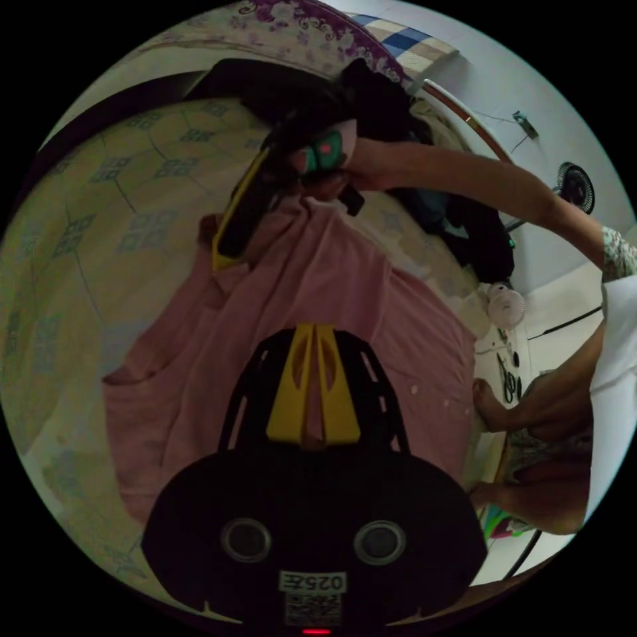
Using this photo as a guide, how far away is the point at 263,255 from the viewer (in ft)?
0.67

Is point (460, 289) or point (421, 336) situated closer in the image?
point (421, 336)

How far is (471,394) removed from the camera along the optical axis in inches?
13.59

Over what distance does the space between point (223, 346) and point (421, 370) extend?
28.7 cm

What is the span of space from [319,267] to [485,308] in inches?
30.60

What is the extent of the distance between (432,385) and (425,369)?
0.109 ft

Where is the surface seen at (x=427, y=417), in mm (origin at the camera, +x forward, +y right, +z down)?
(255, 172, 153)

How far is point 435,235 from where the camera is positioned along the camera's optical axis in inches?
20.65

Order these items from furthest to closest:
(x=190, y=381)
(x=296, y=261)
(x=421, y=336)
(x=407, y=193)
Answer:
(x=407, y=193)
(x=421, y=336)
(x=296, y=261)
(x=190, y=381)

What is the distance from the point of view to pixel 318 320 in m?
0.21

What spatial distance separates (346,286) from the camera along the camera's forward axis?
24.3 centimetres

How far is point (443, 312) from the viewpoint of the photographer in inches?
14.39

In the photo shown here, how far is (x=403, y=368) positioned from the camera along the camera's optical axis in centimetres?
25.7

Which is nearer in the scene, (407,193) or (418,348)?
(418,348)

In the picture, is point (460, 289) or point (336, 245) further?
point (460, 289)

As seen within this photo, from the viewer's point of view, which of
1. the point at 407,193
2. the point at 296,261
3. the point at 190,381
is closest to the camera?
the point at 190,381

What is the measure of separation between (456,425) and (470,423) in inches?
3.45

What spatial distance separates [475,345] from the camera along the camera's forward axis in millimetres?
431

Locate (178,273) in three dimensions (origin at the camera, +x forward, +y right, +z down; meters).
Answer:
(0.165, -0.160, -0.057)

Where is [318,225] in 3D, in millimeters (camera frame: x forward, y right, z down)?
(249, -7, -144)

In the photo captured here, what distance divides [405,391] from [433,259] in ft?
1.28

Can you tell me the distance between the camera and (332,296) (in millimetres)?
229

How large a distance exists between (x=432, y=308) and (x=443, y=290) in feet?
0.39
